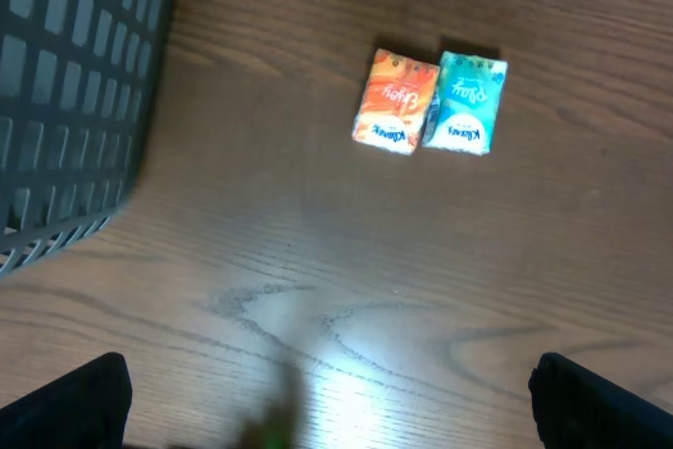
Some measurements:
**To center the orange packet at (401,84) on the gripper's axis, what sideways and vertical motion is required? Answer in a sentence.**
It's 6.0 cm right and 3.2 cm up in the gripper's frame.

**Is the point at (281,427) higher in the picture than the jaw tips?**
No.

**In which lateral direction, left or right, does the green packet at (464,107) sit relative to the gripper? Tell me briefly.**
Looks like right.

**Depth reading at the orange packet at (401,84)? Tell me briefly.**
Roughly 33.4 cm.

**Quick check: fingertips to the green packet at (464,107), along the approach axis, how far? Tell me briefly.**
Around 26.7 cm to go.

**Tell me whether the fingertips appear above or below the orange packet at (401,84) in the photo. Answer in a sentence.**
The fingertips appear below the orange packet at (401,84) in the photo.

